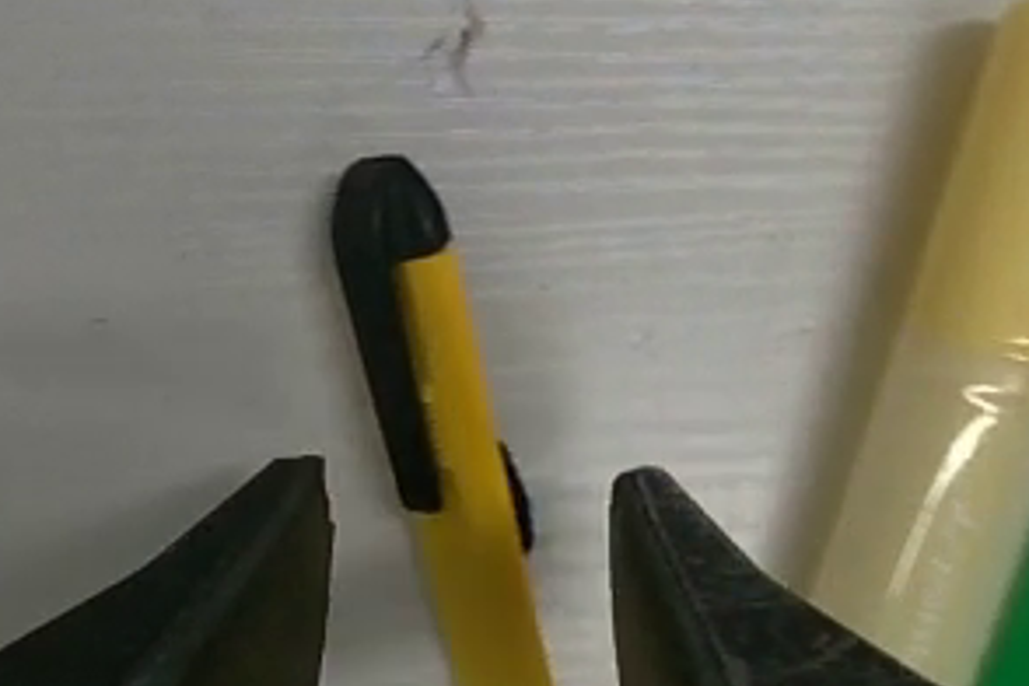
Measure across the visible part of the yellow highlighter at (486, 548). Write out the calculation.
Physical size ≈ 1.2 cm
Edges: (426, 565), (527, 537)
Size in pixels = √((527 - 426)² + (565 - 537)²) = 105 px
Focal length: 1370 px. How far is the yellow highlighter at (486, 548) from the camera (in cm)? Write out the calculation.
Depth = focal length · physical size / size in pixels = 1370 · 1.2 / 105 = 15.7 cm
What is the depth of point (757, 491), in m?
0.173
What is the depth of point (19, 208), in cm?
14.8
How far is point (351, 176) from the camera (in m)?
0.152
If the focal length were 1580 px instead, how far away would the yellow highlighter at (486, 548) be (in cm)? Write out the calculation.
Depth = focal length · physical size / size in pixels = 1580 · 1.2 / 105 = 18.1 cm
